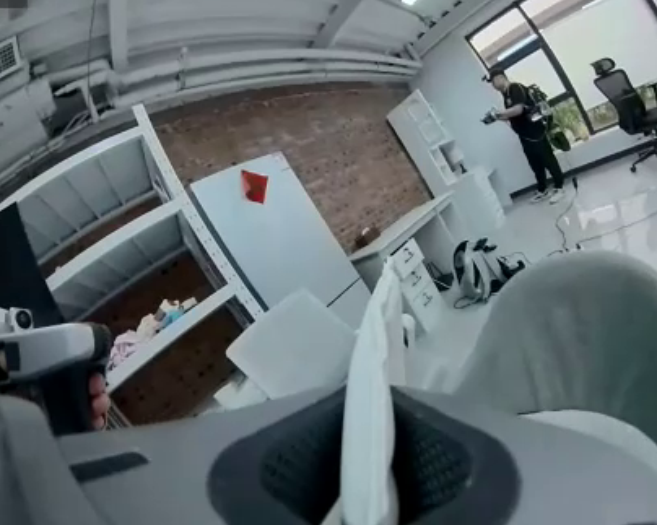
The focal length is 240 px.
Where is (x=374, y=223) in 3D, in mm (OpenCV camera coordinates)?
(445, -386, 2362)

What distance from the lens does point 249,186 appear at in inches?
46.43

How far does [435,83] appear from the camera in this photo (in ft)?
9.826

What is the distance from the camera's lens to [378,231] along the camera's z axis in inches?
84.29

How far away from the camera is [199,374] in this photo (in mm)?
1425

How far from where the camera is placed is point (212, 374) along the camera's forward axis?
1459mm

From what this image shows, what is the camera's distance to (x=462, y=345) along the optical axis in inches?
50.62

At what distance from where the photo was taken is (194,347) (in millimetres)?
1453

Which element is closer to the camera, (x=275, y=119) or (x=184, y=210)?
(x=184, y=210)

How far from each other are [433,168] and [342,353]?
2.462 meters

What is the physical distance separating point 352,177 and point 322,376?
1890mm

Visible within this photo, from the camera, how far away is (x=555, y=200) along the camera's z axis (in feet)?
6.391

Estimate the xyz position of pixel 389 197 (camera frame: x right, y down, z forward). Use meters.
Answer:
(0.634, -0.701, 2.519)

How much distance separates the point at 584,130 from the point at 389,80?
2792 millimetres

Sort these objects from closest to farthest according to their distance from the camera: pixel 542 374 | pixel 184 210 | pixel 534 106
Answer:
pixel 542 374 → pixel 184 210 → pixel 534 106

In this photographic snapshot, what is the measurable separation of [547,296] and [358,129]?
2.715 m

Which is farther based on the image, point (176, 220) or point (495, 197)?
point (495, 197)

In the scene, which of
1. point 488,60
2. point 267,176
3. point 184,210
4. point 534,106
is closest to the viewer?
point 184,210

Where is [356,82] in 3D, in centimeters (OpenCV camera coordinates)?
(27.7, -225.9, 268.5)

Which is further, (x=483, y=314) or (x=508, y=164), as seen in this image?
(x=508, y=164)

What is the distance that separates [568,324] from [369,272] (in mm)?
1479

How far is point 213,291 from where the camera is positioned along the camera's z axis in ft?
5.090

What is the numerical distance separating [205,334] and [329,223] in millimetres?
1274
